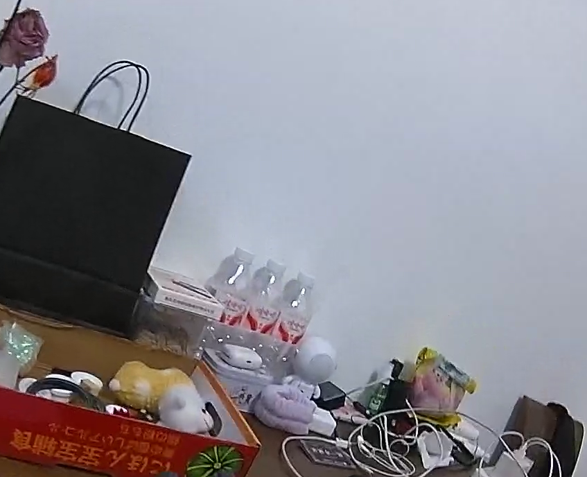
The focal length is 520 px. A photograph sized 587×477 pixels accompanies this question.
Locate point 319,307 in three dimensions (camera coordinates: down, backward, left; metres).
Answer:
(0.123, -0.925, -0.046)

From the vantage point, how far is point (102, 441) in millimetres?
401

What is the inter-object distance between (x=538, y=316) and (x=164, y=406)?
102.1cm

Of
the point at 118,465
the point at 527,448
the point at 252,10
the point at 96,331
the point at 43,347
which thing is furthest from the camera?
the point at 527,448

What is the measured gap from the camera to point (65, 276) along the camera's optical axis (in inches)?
24.60

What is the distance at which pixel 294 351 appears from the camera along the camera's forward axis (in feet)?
2.857

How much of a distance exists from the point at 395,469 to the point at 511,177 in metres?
0.673

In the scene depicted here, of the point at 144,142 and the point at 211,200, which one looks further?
the point at 211,200

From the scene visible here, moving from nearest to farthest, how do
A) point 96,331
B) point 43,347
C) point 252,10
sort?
point 43,347, point 96,331, point 252,10

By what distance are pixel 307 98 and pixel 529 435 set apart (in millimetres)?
1064

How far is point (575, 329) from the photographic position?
1.301m

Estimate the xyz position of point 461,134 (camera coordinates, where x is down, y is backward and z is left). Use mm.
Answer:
(-221, -993, -340)

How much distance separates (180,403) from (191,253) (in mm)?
310

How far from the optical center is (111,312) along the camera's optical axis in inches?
25.93

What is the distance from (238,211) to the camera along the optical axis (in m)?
0.829

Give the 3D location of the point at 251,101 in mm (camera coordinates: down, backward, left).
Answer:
(-220, -805, 59)

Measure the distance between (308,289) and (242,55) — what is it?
40.6 centimetres

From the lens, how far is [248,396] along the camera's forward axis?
0.746 meters

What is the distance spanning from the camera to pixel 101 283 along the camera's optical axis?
0.647 metres

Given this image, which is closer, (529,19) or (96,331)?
(96,331)

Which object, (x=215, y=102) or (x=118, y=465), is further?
(x=215, y=102)

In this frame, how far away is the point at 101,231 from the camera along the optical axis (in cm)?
63.8

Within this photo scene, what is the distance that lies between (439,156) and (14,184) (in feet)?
2.459
